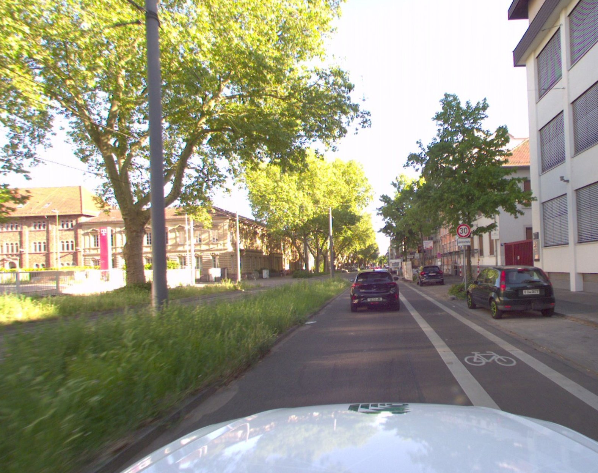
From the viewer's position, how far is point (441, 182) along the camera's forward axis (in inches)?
599

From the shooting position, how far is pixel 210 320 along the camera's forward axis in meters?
6.78

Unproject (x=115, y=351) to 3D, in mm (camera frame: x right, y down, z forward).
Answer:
(-2139, 1384, 4890)

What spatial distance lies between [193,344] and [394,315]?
7.43 m

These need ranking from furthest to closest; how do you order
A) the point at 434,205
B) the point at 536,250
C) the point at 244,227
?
the point at 244,227
the point at 536,250
the point at 434,205

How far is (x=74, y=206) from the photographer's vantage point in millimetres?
70164

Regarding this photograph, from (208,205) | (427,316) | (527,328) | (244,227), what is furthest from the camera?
(244,227)

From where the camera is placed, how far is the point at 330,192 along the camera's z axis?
67168 mm

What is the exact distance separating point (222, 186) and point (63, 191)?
191 ft

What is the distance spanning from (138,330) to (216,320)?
2.52 m

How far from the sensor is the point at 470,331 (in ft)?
24.9

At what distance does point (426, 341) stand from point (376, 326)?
7.00 feet

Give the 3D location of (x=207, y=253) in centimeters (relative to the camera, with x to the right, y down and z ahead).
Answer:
(-1366, 273, 6260)

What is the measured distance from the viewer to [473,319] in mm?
9316

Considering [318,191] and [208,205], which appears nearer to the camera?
[208,205]

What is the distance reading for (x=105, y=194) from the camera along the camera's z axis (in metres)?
28.8

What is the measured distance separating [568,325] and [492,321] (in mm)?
1843

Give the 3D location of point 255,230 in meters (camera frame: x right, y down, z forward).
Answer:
(-7.84, -1.07, 75.74)

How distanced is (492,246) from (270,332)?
23.6 metres

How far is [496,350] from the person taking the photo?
5.79 m

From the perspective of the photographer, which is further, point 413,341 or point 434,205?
point 434,205

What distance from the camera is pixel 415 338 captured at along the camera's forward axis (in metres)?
7.21

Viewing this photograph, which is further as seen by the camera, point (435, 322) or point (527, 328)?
point (435, 322)
